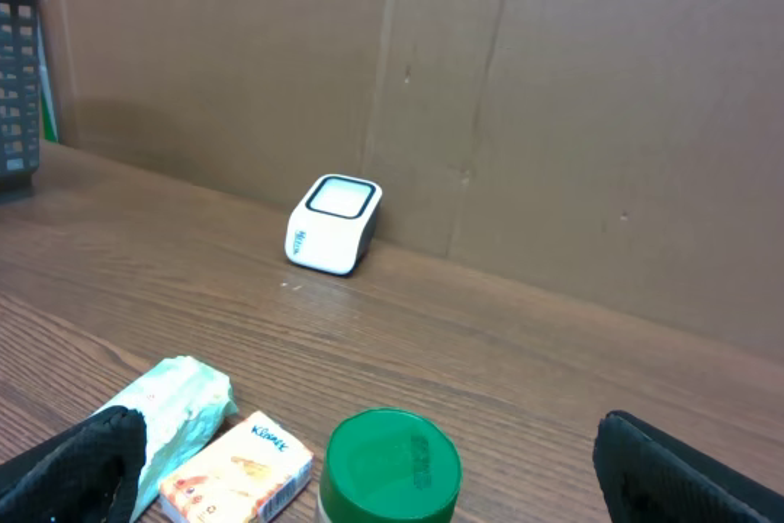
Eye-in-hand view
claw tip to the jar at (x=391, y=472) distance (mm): 135
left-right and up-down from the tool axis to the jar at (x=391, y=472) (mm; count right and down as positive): [8, 106]
